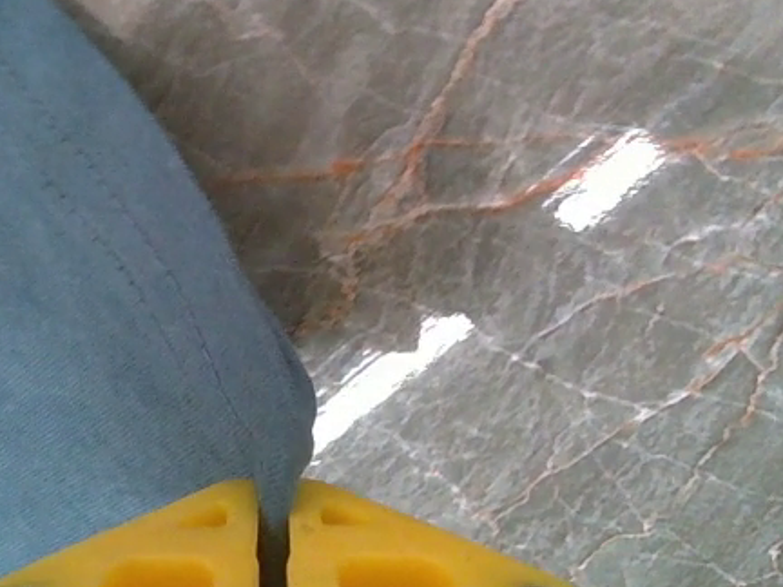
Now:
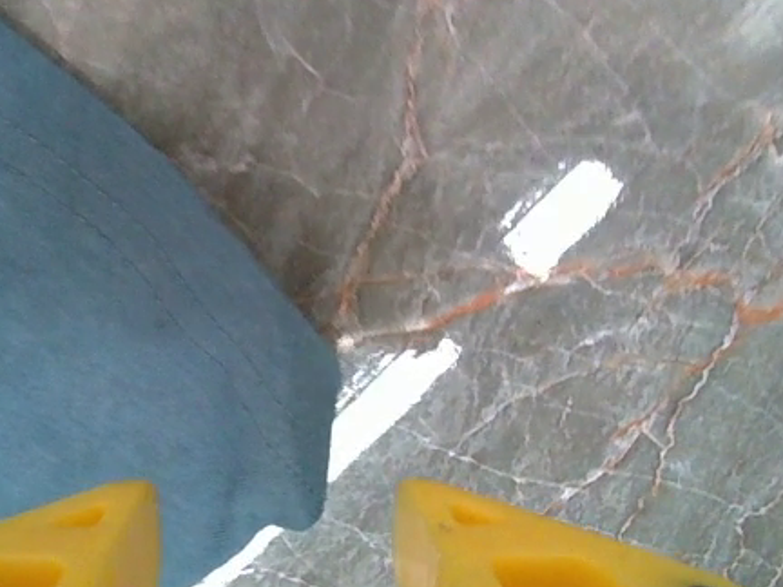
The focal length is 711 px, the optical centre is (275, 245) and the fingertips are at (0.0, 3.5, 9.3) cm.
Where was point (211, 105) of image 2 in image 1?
out of view
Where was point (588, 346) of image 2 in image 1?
[691, 243]
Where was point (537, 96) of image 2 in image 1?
out of view
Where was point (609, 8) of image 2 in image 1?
out of view
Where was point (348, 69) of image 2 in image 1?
out of view
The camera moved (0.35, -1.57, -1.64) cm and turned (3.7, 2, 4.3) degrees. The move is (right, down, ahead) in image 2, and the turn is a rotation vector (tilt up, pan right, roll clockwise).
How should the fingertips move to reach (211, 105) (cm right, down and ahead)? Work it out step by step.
Match in image 1: out of view, so can't triangulate
Depth by eye ~ 11.2 cm
Right of the camera = (x - centre x) * depth / focal length = (211 - 275) * 11.2 / 711 = -1.0 cm
Down from the camera = (y - centre y) * depth / focal length = (105 - 245) * 11.2 / 711 = -2.2 cm
From the fingertips = (right, down, depth) - fingertips = (-1.0, -2.2, 11.2) - (0.0, 3.5, 9.3) = (-1.0, -5.7, 1.9) cm
Would the fingertips close on that exact spot? no
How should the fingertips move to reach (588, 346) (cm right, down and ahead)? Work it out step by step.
Match in image 1: (691, 243)
Lens distortion: small
Without the rotation = (691, 243) rotated by (-3.7, -2, -4.3) degrees = (659, 259)
Shift in y = 259 - 346 = -87 px
Pixels from centre = 259 - 245 = 14 px
Depth = (focal length * move down - pixels from centre * move ahead) / shift = (711 * (-1.57) - 14 * (-1.64)) / (-87) = (-1116.27 - (-22.96)) / (-87) = -1093.31 / (-87) = 12.6 cm
Right of the camera = (x - centre x) * depth / focal length = (588 - 275) * 12.6 / 711 = 5.5 cm
Down from the camera = (y - centre y) * depth / focal length = (346 - 245) * 12.6 / 711 = 1.8 cm
From the fingertips = (right, down, depth) - fingertips = (5.5, 1.8, 12.6) - (0.0, 3.5, 9.3) = (5.5, -1.7, 3.3) cm
Would the fingertips close on that exact spot? no
